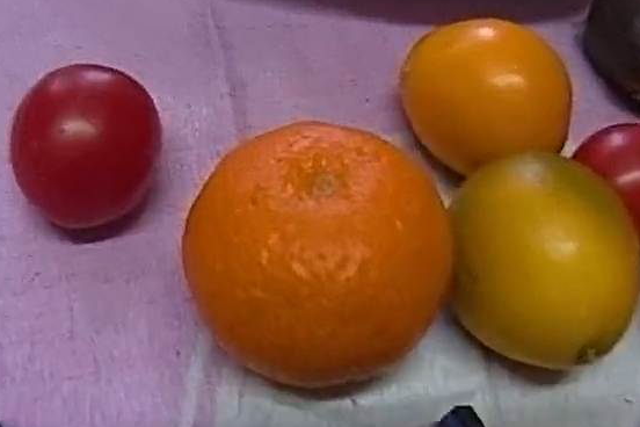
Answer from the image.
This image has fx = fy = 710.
In terms of the image's left and right, which way does the lone red tomato at [86, 145] go to reach the big orange at [318, 255]?
[A] right [B] left
-> [A]
Taking the lone red tomato at [86, 145] as the starting point, is the big orange at [318, 255] up or down in the frame?
[A] down [B] up
-> [A]
Is the lone red tomato at [86, 145] over 0.043 meters across?
[A] Yes [B] No
-> [B]
